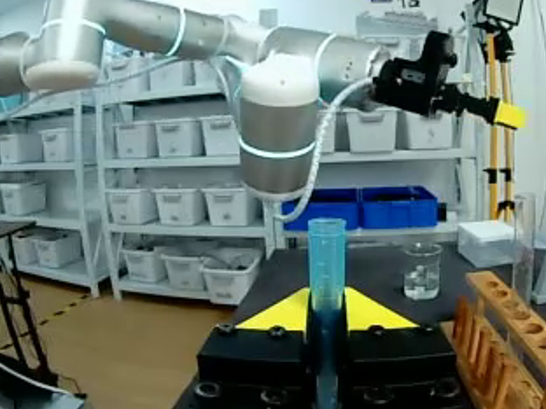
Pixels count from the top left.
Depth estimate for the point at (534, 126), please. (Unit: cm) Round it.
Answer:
Around 216 centimetres.
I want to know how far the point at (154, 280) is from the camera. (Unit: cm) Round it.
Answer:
Close to 238 centimetres.
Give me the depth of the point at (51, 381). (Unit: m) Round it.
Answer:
It's about 1.30 metres away.
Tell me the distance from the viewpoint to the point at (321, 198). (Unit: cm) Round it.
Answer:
Somewhere near 240 centimetres.
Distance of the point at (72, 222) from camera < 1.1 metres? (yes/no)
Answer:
No.
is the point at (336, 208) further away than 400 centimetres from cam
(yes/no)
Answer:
No.
